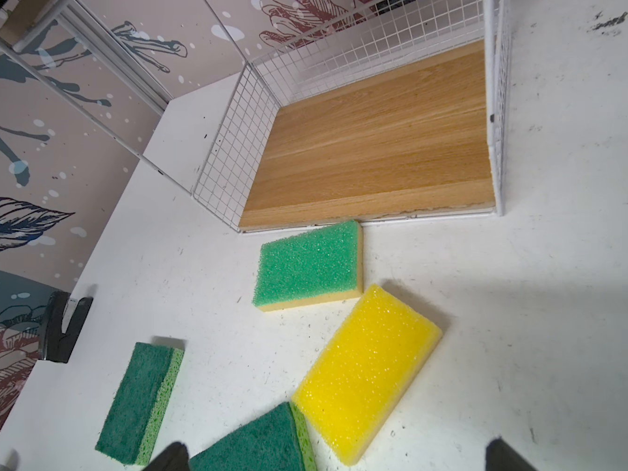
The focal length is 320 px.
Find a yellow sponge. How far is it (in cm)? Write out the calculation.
Position in the image: (373, 357)
Edges: (321, 434), (407, 306)
Size in the image = √((407 − 321)² + (434 − 306)²) = 154 px
Real size ≈ 11.3 cm
Distance = focal length × real size ÷ size in the image = 320 × 11.3 ÷ 154 = 23.5 cm
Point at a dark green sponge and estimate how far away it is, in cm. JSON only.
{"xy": [127, 438], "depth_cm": 33.4}
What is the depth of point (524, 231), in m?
0.25
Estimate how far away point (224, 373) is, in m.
0.33
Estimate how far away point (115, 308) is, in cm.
49.0
